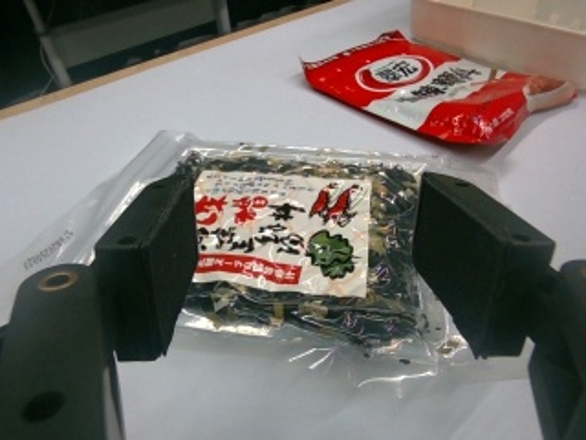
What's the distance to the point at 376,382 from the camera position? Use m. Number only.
0.174
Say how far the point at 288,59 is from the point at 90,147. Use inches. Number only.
9.4
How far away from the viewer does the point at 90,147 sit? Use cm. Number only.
33.9
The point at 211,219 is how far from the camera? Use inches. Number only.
9.7
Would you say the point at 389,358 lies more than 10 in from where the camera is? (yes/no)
no
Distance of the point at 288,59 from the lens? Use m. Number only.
0.456
